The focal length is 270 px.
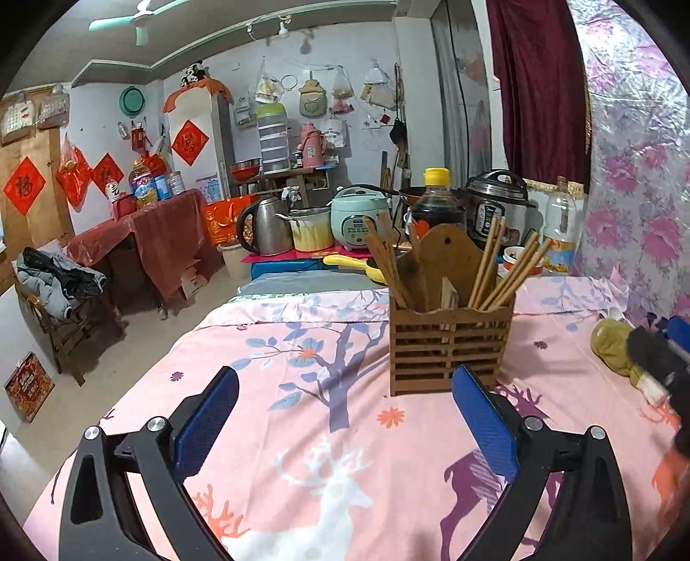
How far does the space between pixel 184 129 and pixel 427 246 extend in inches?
98.67

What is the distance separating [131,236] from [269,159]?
120.6 cm

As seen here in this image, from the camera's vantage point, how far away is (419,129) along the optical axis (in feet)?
5.932

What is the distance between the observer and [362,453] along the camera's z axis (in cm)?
23.5

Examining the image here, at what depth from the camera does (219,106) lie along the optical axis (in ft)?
5.629

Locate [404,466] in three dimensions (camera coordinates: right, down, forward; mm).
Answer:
(57, 168, 215)

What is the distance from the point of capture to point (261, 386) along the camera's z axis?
336 mm

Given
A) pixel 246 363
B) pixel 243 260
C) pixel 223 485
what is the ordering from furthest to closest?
pixel 243 260 > pixel 246 363 > pixel 223 485

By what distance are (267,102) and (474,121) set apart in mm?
1833

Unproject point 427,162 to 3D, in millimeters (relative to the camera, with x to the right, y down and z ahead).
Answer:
(675, -1094, 1943)

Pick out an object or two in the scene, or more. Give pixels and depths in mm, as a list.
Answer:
- brown slatted wooden utensil holder (451,345): 279 mm
- pink deer-print cloth (302,389): 325 mm
- soy sauce bottle (436,203): 302 mm

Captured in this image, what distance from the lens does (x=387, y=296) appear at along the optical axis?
55.7cm

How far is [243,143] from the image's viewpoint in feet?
6.802

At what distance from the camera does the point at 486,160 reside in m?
1.867

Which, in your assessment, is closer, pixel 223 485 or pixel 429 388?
pixel 223 485

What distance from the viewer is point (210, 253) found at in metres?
2.016

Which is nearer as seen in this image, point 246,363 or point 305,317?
point 246,363

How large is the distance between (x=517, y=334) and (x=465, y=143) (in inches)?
81.97
